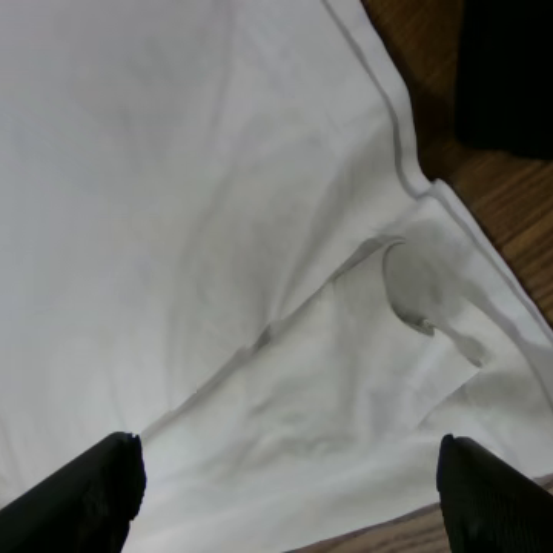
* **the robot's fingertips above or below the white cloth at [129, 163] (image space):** below
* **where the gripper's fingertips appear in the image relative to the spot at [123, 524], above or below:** above
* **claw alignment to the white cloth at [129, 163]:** left 2.8 in / up 1.0 in
